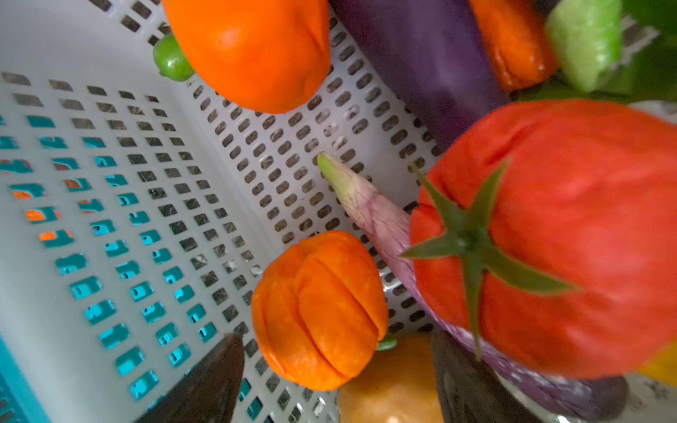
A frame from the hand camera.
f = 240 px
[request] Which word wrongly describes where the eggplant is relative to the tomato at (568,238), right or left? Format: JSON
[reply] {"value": "right"}
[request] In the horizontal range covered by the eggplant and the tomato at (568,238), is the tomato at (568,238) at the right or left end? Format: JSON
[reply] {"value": "right"}
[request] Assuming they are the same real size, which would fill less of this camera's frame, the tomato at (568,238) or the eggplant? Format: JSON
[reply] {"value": "the eggplant"}
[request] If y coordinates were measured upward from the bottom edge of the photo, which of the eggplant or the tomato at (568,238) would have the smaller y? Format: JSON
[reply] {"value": "the tomato"}
